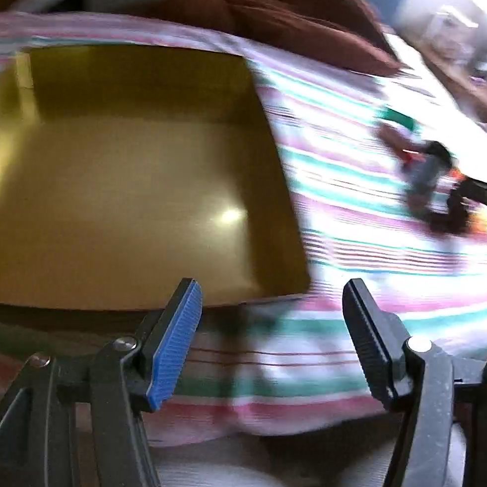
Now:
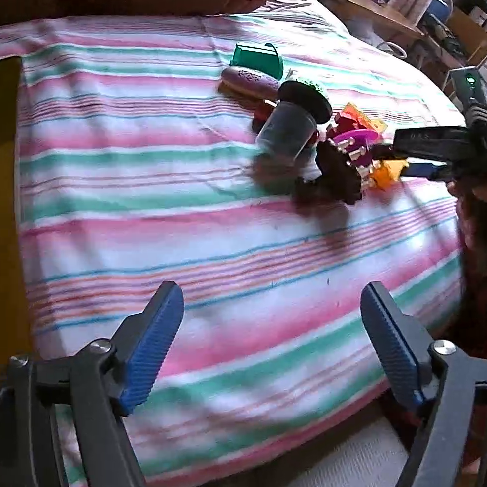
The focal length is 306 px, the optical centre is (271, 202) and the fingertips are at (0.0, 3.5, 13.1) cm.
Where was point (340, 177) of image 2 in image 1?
[457, 216]
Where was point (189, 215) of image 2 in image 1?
[365, 214]
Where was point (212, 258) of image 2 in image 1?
[381, 245]
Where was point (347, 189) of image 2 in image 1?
[460, 228]
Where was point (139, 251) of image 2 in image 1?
[340, 227]
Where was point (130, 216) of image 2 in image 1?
[330, 203]
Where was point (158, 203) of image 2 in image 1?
[346, 200]
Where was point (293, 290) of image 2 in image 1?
[427, 280]
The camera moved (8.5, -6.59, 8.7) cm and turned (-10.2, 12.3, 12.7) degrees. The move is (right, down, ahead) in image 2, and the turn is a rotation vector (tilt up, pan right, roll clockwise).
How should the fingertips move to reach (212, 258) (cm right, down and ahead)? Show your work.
In image 1: (381, 245)
Lens distortion: too large to triangulate
Estimated depth ≈ 20.7 cm
Right of the camera ≈ -4.1 cm
Down from the camera ≈ 3.9 cm
Offset = (right, down, depth) - fingertips = (-4.1, 3.9, 20.7) - (0.0, 3.5, 13.1) = (-4.1, 0.4, 7.6) cm
If I closed now, would that point be between the fingertips? no
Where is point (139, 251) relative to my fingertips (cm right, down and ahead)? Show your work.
In image 1: (340, 227)
Lens distortion: too large to triangulate
Estimated depth ≈ 18.8 cm
Right of the camera ≈ -8.7 cm
Down from the camera ≈ 3.3 cm
Offset = (right, down, depth) - fingertips = (-8.7, 3.3, 18.8) - (0.0, 3.5, 13.1) = (-8.7, -0.2, 5.7) cm
If I closed now, would that point be between the fingertips? no
